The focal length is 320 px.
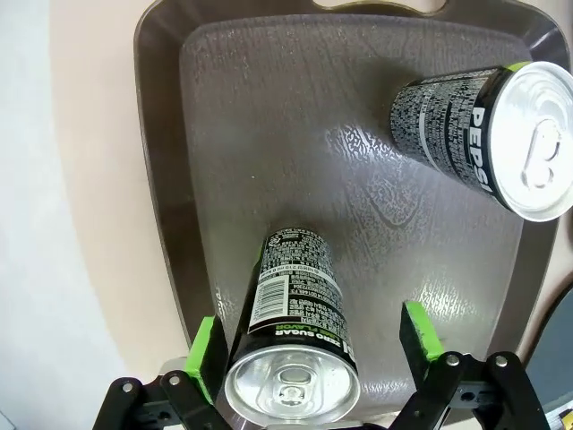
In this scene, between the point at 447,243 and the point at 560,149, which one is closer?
the point at 560,149

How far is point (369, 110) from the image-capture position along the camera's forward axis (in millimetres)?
186

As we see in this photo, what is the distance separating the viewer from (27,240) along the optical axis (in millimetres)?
226

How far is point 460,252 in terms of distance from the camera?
8.65 inches

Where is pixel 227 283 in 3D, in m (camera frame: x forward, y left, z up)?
(0.231, 0.043, -0.047)

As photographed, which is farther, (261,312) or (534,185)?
(261,312)

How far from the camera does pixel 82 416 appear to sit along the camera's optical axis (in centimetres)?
32.8

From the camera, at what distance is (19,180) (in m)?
0.206

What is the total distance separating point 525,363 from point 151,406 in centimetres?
37.6

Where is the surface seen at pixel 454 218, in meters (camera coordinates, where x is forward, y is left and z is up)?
(0.210, -0.119, 0.001)

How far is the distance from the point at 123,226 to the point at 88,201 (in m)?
0.035

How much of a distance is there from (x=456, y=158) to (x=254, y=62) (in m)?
0.129

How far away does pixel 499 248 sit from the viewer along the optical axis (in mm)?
219

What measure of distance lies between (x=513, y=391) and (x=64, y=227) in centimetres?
29.2

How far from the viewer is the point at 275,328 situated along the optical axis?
114 mm

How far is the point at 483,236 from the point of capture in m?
0.215

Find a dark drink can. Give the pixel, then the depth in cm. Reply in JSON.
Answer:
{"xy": [290, 358], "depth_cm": 10.6}

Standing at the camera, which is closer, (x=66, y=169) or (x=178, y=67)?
(x=178, y=67)
